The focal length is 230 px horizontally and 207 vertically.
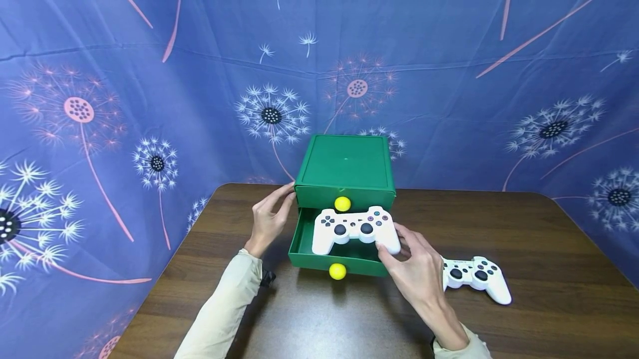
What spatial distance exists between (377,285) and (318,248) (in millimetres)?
186

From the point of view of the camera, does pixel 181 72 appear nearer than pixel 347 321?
No

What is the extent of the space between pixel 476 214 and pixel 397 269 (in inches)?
16.89

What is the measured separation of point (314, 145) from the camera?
534mm

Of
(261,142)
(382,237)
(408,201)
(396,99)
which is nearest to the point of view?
(382,237)

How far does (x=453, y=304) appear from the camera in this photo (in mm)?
467

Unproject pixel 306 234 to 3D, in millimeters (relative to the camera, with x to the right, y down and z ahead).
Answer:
(-15, 137, 521)

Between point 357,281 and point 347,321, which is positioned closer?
point 347,321

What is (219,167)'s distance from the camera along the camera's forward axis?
2.383 ft

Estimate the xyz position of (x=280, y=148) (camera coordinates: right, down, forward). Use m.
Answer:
(-0.090, -0.096, 0.637)

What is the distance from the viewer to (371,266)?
0.431 metres

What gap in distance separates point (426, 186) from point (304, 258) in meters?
0.483

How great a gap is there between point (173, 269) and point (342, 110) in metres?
0.573

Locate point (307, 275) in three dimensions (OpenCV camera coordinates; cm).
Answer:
(-1.3, 23.9, 52.2)

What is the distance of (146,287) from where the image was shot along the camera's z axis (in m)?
0.501

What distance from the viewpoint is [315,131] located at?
579 mm

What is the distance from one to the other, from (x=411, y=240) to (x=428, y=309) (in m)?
0.102

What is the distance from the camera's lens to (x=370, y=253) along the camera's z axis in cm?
48.2

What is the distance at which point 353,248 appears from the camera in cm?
48.5

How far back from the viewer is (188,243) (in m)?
0.602

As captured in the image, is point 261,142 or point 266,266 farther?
point 261,142

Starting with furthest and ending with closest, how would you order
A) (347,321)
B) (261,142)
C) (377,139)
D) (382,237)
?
1. (261,142)
2. (377,139)
3. (347,321)
4. (382,237)

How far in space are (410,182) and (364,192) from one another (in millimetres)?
341
